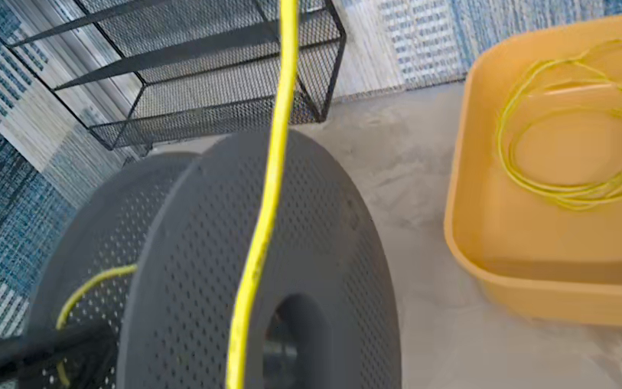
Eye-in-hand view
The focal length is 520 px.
the spot at pixel (561, 127) depth estimate (cm): 50
the spot at pixel (561, 127) to the spot at pixel (542, 109) straight line (cm): 3
the spot at pixel (330, 3) depth (cm): 55
camera range to the spot at pixel (611, 203) (cm): 44
the spot at pixel (562, 1) depth from viewpoint (cm): 54
